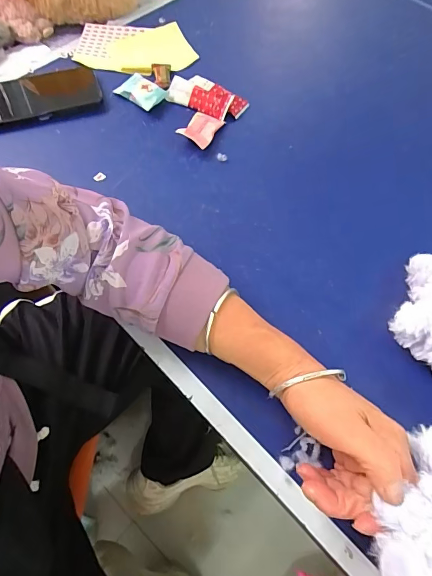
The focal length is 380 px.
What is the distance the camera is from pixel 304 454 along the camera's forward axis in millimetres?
344

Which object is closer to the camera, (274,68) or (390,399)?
(390,399)

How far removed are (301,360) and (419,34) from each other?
625 mm

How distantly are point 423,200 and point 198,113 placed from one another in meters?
0.308

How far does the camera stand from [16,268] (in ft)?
0.920

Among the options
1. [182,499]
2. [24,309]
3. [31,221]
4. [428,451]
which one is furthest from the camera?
[182,499]

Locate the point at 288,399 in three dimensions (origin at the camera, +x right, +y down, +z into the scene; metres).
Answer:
(0.055, 0.086, 0.309)

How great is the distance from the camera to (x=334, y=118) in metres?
0.529

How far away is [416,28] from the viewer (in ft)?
2.058

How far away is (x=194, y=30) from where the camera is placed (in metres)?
0.591

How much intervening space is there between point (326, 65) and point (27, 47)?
46.5 cm

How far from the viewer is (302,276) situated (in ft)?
1.386

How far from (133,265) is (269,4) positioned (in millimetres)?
580

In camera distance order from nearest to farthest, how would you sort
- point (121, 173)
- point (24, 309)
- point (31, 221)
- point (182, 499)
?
point (31, 221), point (121, 173), point (24, 309), point (182, 499)

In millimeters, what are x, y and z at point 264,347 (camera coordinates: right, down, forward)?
(39, 48, 323)

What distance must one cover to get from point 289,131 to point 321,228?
0.517ft

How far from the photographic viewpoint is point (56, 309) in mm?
547

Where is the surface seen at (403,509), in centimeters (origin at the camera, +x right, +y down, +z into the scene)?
(11.7, 13.8, 26.1)

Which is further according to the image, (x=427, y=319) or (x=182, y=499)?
(x=182, y=499)

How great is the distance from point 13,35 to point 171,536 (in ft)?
3.068

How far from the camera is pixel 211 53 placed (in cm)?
57.9

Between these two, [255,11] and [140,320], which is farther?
[255,11]

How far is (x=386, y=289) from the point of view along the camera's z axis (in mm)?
421
